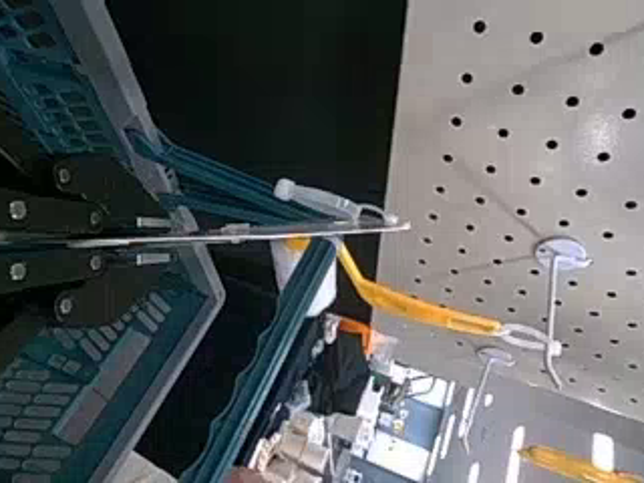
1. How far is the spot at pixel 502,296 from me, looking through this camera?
369 millimetres from the camera.
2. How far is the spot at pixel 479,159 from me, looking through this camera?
279 millimetres from the camera.
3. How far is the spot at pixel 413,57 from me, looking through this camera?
248 millimetres from the camera.
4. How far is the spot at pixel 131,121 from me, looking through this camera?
230 millimetres from the camera.
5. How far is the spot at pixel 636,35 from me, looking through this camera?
194 millimetres from the camera.
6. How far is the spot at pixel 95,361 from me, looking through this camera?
350 millimetres from the camera.
